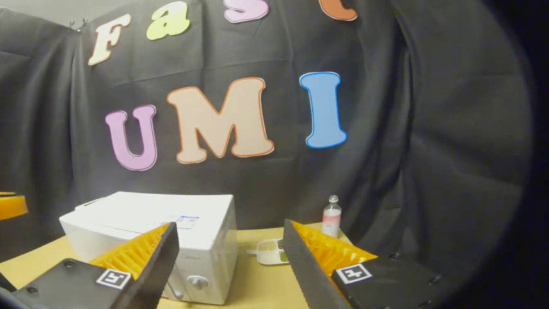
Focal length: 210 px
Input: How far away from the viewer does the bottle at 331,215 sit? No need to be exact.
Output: around 65 centimetres
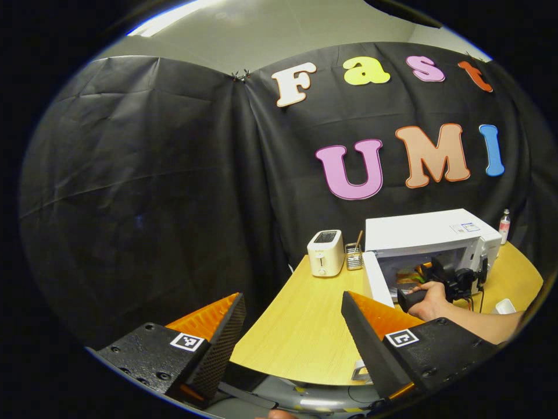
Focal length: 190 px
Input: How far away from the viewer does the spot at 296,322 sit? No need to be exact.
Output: around 48 centimetres
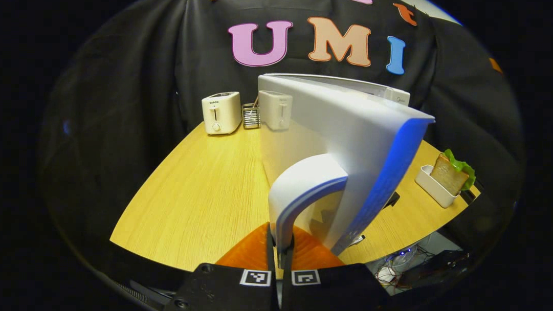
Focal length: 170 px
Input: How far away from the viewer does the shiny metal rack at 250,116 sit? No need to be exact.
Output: around 65 centimetres
